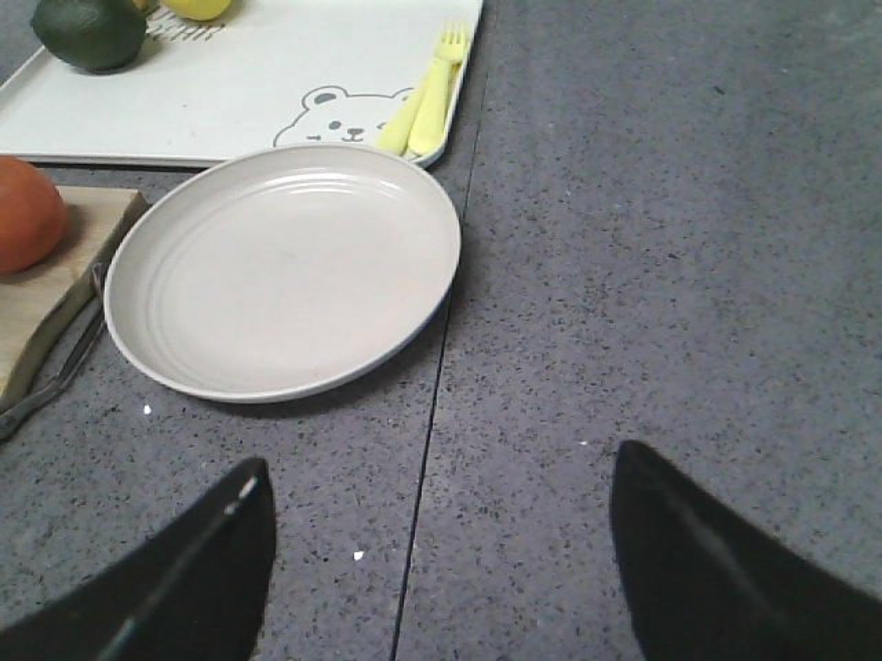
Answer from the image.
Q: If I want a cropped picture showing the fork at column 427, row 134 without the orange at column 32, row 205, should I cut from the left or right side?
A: left
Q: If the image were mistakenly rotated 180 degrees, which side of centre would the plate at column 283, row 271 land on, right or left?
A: right
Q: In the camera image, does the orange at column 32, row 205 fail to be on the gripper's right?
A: yes
